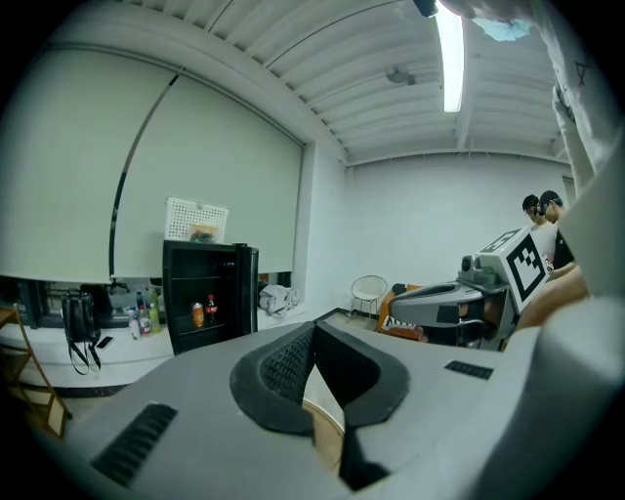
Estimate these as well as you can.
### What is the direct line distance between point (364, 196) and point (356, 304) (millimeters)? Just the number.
1860

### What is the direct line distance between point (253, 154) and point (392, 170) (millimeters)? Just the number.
2140

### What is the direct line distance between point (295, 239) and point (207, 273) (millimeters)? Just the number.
1263

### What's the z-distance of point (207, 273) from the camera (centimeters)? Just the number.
68

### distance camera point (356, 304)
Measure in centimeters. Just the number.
239

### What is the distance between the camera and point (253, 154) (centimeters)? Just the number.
131

